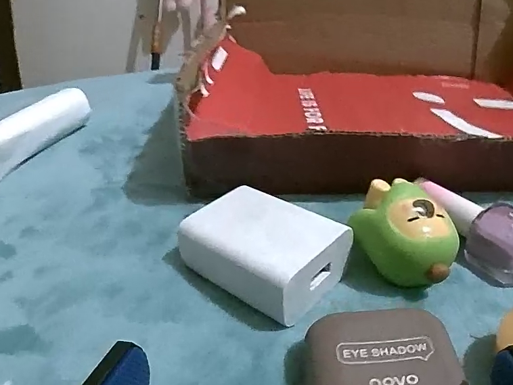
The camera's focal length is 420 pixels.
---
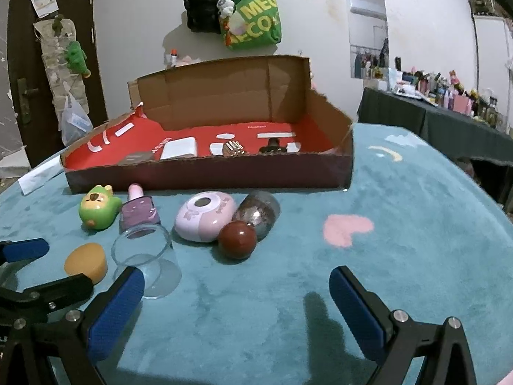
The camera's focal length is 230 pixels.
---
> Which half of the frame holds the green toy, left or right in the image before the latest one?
right
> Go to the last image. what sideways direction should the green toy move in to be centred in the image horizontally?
right
